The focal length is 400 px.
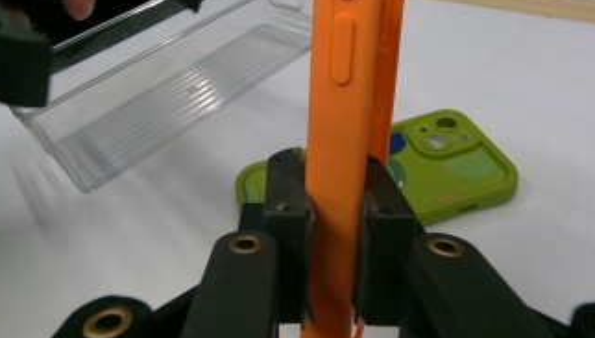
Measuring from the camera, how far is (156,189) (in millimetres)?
282

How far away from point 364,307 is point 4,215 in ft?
1.046

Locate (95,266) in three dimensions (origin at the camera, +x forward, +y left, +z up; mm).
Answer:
(243, 124, -60)

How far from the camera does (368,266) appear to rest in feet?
0.255

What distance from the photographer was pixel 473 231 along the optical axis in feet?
0.686

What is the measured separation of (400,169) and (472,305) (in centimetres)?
18.4

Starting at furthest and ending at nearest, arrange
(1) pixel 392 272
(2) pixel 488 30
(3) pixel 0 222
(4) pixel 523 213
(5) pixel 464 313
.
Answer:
1. (2) pixel 488 30
2. (3) pixel 0 222
3. (4) pixel 523 213
4. (1) pixel 392 272
5. (5) pixel 464 313

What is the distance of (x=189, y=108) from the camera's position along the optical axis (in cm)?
35.0

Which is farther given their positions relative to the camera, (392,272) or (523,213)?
(523,213)

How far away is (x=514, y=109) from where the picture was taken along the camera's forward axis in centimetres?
26.8

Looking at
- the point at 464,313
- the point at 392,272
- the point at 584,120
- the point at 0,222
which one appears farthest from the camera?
the point at 0,222

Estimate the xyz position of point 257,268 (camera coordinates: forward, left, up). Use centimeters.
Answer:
(6.3, 0.6, -1.5)

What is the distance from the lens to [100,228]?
26.6 centimetres

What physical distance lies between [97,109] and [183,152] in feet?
0.392

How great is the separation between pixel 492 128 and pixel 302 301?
0.226 metres

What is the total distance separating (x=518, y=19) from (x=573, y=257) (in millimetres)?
243

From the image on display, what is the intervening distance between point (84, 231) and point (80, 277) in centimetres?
3.8

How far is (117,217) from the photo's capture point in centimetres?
27.0

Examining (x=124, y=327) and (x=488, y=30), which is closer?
(x=124, y=327)

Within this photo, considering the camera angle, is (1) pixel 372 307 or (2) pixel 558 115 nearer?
(1) pixel 372 307

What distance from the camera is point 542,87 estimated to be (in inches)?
10.95

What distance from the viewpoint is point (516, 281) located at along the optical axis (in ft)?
0.613

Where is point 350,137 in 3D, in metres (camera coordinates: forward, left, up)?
(0.073, -0.009, 0.006)
